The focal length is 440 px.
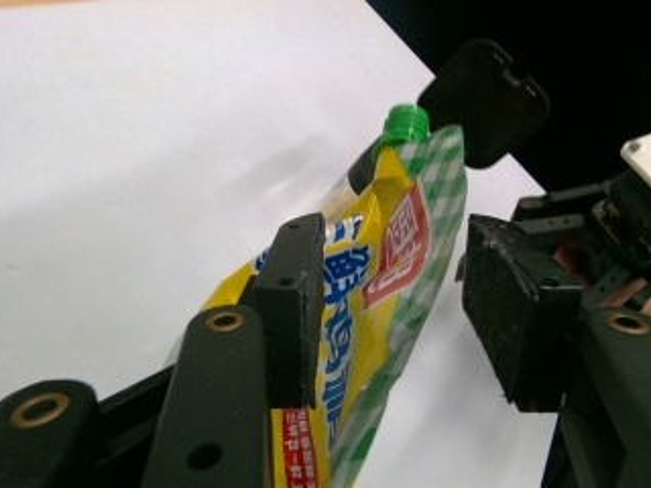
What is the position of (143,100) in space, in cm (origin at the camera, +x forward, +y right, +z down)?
(32.3, -13.0, -10.3)

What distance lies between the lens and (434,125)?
0.317m

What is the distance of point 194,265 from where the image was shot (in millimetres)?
279

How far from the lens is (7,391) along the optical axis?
20.6cm

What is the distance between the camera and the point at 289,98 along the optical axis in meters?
0.405

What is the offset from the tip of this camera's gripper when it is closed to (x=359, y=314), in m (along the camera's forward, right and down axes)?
(0.018, -0.007, 0.018)

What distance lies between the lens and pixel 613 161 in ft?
2.713

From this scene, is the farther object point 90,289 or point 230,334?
point 90,289

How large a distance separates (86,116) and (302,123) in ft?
0.559

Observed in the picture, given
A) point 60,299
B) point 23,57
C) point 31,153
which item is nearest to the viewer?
point 60,299

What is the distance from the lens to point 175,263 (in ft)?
0.901

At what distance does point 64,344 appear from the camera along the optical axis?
0.225 metres

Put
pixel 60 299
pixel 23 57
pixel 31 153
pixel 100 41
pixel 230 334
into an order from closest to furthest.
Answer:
pixel 230 334 < pixel 60 299 < pixel 31 153 < pixel 23 57 < pixel 100 41

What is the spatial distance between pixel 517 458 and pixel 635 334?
32.2cm

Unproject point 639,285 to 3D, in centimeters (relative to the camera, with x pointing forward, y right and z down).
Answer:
(25.8, 19.3, 2.6)

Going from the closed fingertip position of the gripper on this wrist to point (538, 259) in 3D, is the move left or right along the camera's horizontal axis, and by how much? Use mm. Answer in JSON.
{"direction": "right", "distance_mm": 24}

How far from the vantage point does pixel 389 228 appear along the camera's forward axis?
0.472ft

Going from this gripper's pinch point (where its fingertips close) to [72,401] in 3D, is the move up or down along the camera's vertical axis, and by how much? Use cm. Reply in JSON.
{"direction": "down", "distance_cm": 1.8}

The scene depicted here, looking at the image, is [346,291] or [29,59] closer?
[346,291]

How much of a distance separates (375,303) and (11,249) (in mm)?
210

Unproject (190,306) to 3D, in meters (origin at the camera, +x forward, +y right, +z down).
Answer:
(0.266, -0.079, 0.037)

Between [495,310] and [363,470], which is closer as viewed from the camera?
[495,310]

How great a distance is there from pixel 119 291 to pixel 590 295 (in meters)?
0.271

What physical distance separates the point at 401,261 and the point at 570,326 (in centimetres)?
5.7

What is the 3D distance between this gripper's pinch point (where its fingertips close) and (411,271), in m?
0.011

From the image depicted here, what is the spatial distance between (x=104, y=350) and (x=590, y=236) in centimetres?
29.6

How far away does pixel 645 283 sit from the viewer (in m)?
0.253
